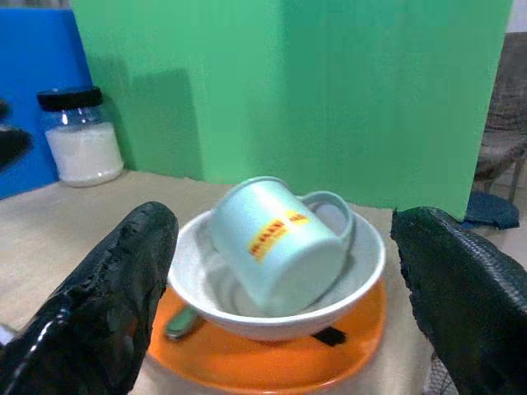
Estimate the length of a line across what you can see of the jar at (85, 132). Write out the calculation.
Actual size ≈ 10.6 cm
Endpoints: (49, 145), (112, 123)
Apparent size = √((112 - 49)² + (145 - 123)²) = 67 px
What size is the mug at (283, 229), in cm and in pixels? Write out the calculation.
Actual size ≈ 9.9 cm
Endpoints: (248, 180), (326, 289)
Apparent size = √((326 - 248)² + (289 - 180)²) = 134 px
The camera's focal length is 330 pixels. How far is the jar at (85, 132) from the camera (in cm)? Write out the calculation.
Distance = focal length · actual size / apparent size = 330 · 10.6 / 67 = 52.2 cm
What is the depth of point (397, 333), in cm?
24.8
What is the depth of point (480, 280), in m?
0.066
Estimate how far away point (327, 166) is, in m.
0.444
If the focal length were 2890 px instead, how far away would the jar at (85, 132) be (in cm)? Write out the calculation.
Distance = focal length · actual size / apparent size = 2890 · 10.6 / 67 = 457.2 cm
